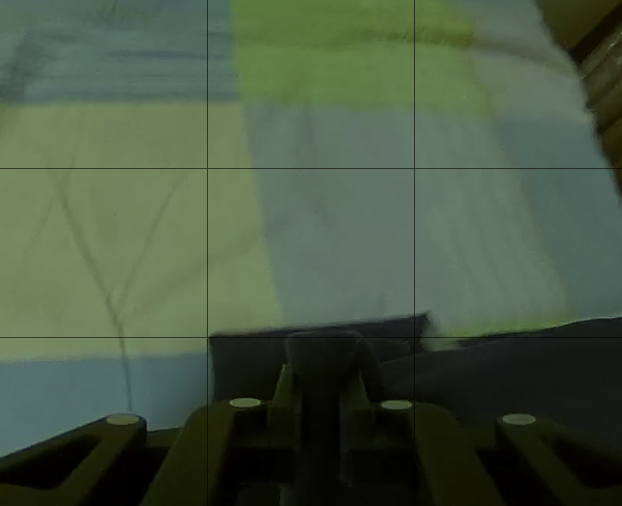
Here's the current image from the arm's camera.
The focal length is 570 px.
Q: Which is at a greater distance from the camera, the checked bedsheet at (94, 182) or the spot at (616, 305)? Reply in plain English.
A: Of the pair the checked bedsheet at (94, 182) and the spot at (616, 305), the one farther out is the spot at (616, 305).
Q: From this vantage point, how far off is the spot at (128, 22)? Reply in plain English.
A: The spot at (128, 22) sits 30.4cm from the camera.
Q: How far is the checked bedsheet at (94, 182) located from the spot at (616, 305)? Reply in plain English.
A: Measured point to point, the checked bedsheet at (94, 182) and the spot at (616, 305) are 31.5cm apart.
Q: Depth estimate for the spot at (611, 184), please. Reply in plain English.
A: The camera sees the spot at (611, 184) at a depth of 37.0cm.
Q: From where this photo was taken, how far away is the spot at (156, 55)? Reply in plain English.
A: The spot at (156, 55) is at a depth of 29.9cm.
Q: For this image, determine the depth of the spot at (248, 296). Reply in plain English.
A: The camera is separated from the spot at (248, 296) by 25.4cm.
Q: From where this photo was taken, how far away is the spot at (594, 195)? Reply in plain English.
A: In camera coordinates, the spot at (594, 195) has a depth of 35.8cm.
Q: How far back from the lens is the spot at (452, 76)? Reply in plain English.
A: The spot at (452, 76) appears at a camera distance of 36.4cm.
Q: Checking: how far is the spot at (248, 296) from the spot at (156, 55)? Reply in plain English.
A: The 3D distance between the spot at (248, 296) and the spot at (156, 55) comes to 15.2cm.
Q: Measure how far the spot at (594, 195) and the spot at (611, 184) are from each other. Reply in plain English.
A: Going straight from the spot at (594, 195) to the spot at (611, 184) covers 2.7cm.
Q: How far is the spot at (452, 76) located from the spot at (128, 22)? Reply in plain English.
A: The 3D distance between the spot at (452, 76) and the spot at (128, 22) comes to 21.7cm.
